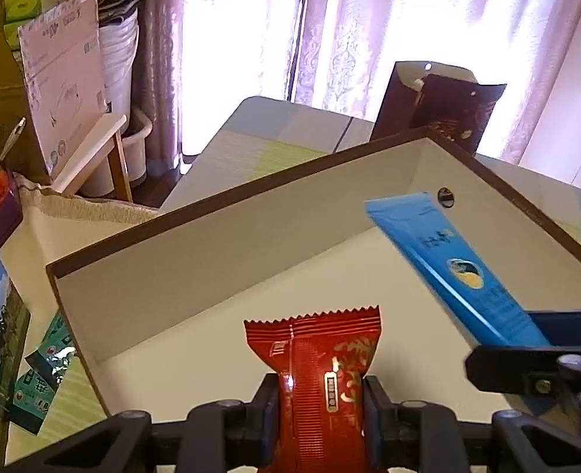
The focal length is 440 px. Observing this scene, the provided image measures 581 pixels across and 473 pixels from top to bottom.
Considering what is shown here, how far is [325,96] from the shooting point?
4.611 feet

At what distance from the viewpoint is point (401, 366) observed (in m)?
0.325

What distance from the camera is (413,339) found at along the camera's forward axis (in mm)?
345

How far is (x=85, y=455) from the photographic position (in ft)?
0.256

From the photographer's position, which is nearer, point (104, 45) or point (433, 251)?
point (433, 251)

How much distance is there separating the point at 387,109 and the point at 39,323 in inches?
23.32

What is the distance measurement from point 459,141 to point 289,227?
19.7 centimetres

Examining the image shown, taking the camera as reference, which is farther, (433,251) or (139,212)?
(139,212)

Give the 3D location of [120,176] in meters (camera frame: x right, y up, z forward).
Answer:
(-0.536, 0.196, 1.301)

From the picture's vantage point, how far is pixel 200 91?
1479 mm

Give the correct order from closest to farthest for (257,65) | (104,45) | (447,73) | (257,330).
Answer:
1. (257,330)
2. (447,73)
3. (104,45)
4. (257,65)

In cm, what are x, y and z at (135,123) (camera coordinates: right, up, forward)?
(-56.4, 41.8, 149.5)

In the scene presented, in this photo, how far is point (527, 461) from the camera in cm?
6.4

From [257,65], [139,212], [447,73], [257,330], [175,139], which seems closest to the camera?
[257,330]

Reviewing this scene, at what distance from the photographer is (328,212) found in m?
0.364

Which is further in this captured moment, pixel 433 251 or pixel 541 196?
pixel 541 196

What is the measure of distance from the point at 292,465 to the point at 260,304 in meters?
0.241

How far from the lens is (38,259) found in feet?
2.307

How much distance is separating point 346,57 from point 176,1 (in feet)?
1.891

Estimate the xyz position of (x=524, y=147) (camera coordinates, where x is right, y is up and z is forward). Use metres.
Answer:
(0.785, 0.317, 1.317)

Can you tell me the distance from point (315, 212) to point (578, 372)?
0.876ft

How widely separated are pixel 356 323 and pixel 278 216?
18.8 centimetres

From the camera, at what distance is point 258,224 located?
31.8 cm
